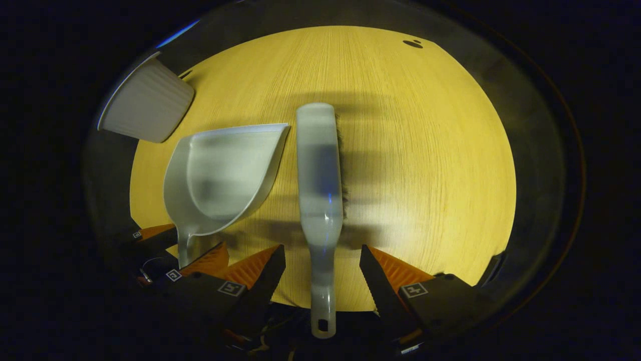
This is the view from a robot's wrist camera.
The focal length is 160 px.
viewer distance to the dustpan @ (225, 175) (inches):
7.5
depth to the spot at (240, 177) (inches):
7.4
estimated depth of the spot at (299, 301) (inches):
6.4
